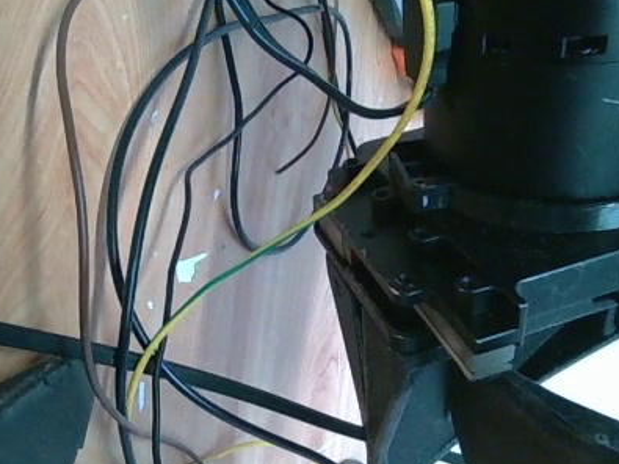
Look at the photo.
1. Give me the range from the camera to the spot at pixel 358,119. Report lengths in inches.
roughly 12.9 in
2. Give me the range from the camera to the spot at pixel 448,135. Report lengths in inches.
roughly 5.4 in
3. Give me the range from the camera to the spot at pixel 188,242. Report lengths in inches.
roughly 7.5 in
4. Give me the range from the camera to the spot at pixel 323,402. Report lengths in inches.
roughly 12.1 in
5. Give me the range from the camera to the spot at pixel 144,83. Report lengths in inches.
roughly 6.6 in
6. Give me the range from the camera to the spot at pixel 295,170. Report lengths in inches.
roughly 10.3 in
